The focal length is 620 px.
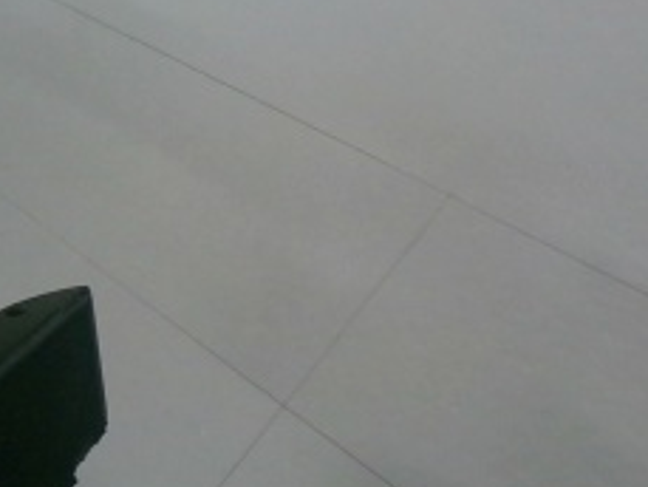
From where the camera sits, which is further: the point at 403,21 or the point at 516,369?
the point at 403,21

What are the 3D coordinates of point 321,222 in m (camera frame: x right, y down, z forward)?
(-0.001, -0.007, 0.220)

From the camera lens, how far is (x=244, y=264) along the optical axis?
21.6cm

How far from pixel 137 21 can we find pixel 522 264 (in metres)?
0.212

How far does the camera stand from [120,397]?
197mm

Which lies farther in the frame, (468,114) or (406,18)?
(406,18)

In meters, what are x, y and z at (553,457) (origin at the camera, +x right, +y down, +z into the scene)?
(0.064, 0.059, 0.165)

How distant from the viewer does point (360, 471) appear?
0.564 feet

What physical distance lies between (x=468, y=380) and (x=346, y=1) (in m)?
0.182

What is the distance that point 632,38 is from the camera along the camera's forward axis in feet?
0.791

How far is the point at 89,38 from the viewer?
29.6cm

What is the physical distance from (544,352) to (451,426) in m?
0.036

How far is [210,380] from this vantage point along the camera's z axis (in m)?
0.195

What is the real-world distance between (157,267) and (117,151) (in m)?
0.061

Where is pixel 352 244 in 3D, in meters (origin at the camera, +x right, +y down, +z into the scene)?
(0.010, 0.001, 0.213)

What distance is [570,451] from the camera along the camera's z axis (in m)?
0.165

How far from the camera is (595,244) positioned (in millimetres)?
197

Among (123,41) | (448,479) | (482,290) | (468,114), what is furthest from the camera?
(123,41)

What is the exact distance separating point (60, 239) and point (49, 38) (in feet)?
0.392

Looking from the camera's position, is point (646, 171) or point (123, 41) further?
point (123, 41)

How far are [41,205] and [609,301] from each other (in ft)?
0.693

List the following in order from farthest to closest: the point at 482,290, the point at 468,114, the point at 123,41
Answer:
the point at 123,41 → the point at 468,114 → the point at 482,290

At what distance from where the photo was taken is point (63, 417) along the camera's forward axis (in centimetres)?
7.8
